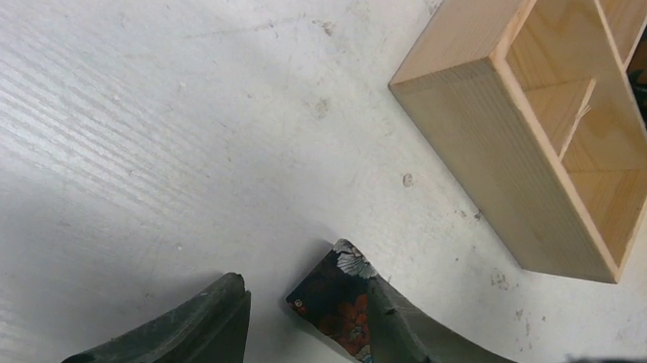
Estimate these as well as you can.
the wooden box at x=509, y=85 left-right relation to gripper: right
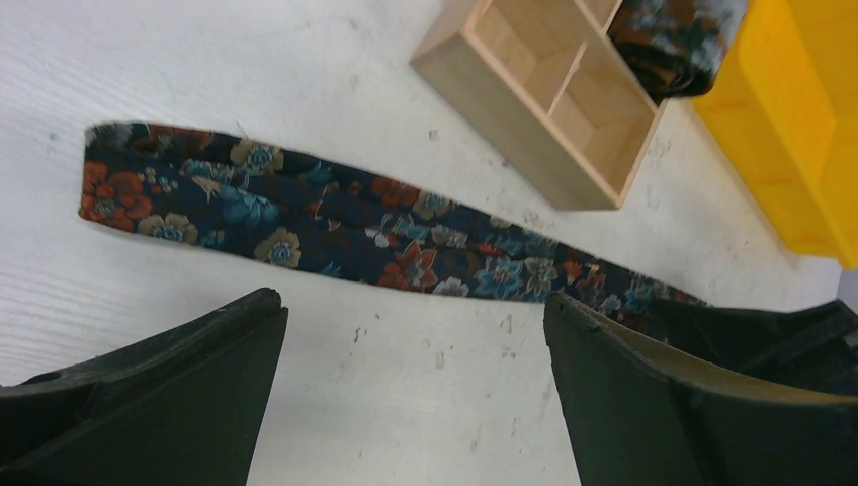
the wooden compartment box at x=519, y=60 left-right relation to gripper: right
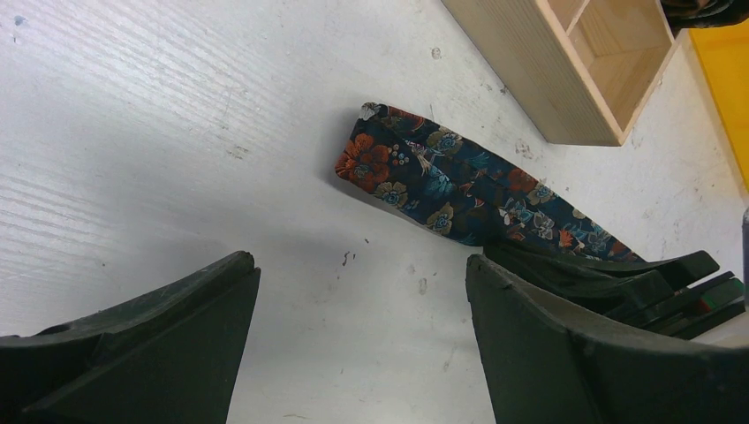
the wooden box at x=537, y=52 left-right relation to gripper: right
